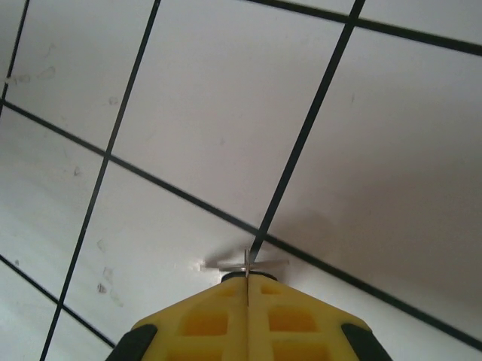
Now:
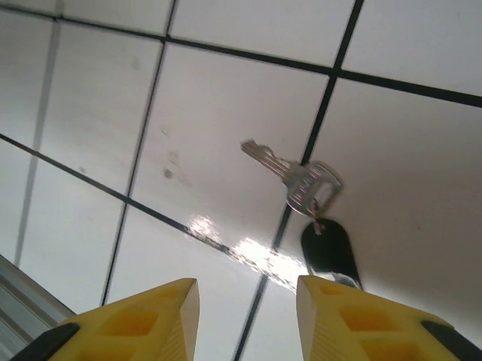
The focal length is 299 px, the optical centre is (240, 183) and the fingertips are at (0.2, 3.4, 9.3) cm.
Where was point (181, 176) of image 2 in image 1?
[114, 294]
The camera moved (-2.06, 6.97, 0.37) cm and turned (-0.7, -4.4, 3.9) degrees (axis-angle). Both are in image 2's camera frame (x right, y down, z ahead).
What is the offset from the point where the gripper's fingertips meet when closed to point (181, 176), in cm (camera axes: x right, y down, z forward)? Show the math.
Match in image 1: (114, 294)
Lens distortion: small
Without the rotation = (114, 294) rotated by (0.7, 4.4, -3.9) degrees = (148, 294)
Disparity in y = 294 - 176 = 118 px
Pixels from centre = 294 - 183 = 111 px
Depth = (focal length * move down - pixels from centre * move ahead) / disparity = (299 * 6.97 - 111 * 0.37) / 118 = (2084.03 - 41.07) / 118 = 2042.96 / 118 = 17.3 cm
Right of the camera = (x - centre x) * depth / focal length = (181 - 240) * 17.3 / 299 = -3.4 cm
Down from the camera = (y - centre y) * depth / focal length = (176 - 183) * 17.3 / 299 = -0.4 cm
Offset = (right, down, depth) - fingertips = (-3.4, -0.4, 17.3) - (0.2, 3.4, 9.3) = (-3.6, -3.8, 8.0) cm
Between the fingers? no
